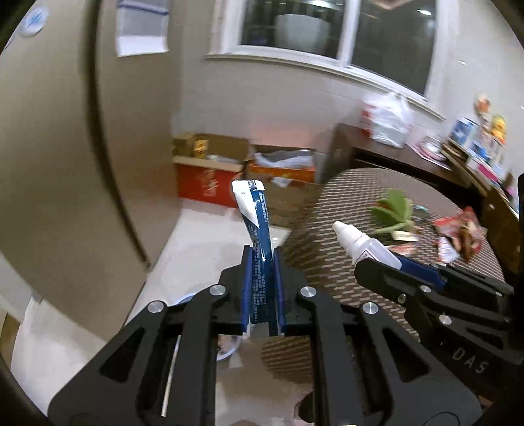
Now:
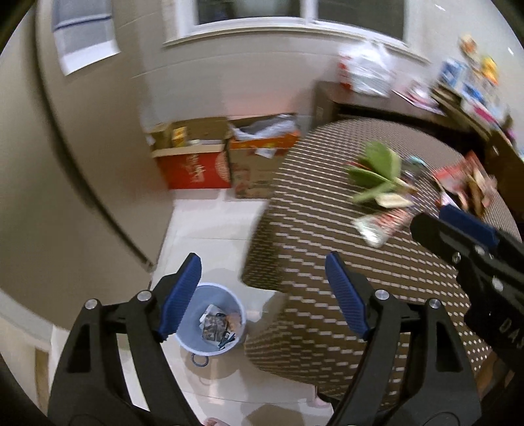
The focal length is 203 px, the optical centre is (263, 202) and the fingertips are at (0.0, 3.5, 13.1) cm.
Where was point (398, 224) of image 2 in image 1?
[406, 255]
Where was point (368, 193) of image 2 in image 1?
[385, 229]
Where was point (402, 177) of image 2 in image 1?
[412, 219]
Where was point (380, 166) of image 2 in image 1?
[398, 209]
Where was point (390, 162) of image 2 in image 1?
[405, 206]
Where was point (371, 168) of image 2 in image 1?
[392, 209]
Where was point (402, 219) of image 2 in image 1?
[408, 252]
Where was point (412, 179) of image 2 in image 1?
[417, 222]
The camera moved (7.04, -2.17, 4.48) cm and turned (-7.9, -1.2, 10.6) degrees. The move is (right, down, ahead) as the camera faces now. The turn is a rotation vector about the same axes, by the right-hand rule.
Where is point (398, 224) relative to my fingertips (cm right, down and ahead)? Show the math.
In image 1: (406, 255)
Lens distortion: too large to triangulate
Depth: about 20.3 cm
Right of the camera: about 16.2 cm
Down from the camera: about 2.6 cm
From the fingertips = (right, down, depth) - fingertips = (16.2, 2.6, 20.3) - (0.0, 3.5, 13.1) = (16.2, -0.9, 7.2) cm
If I closed now, would that point be between the fingertips? no
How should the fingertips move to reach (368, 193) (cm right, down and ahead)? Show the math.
In image 1: (385, 229)
Lens distortion: too large to triangulate
Depth: about 22.8 cm
Right of the camera: about 13.0 cm
Down from the camera: about -1.0 cm
From the fingertips = (right, down, depth) - fingertips = (13.0, -1.0, 22.8) - (0.0, 3.5, 13.1) = (13.0, -4.5, 9.7) cm
If I closed now, would that point be between the fingertips? no
